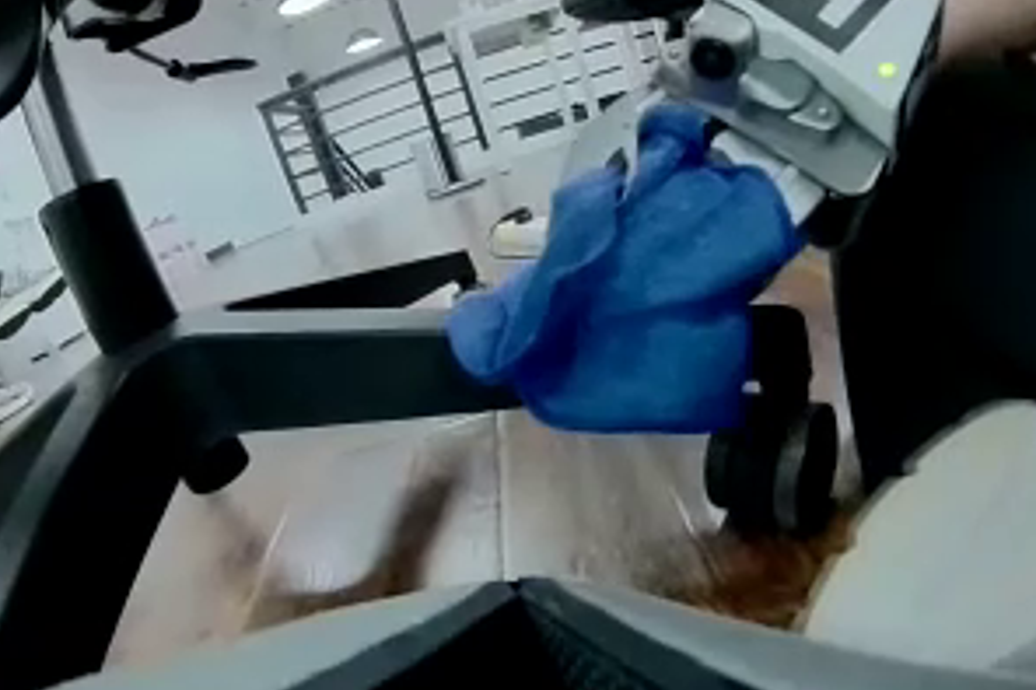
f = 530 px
Input: Would the cloth go between two walls 30 centimetres apart?
(A) Yes (B) No
Output: A
